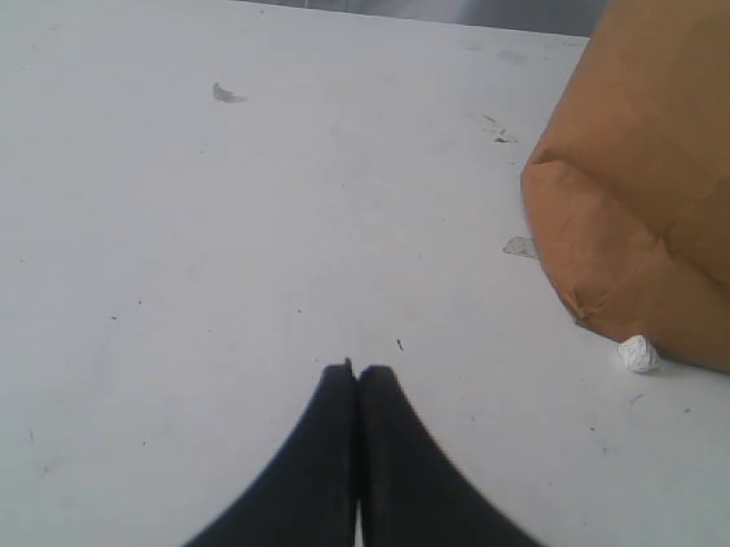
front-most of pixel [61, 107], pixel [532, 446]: pixel [532, 446]
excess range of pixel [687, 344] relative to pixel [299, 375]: 0.050 meters
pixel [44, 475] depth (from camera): 0.245 meters
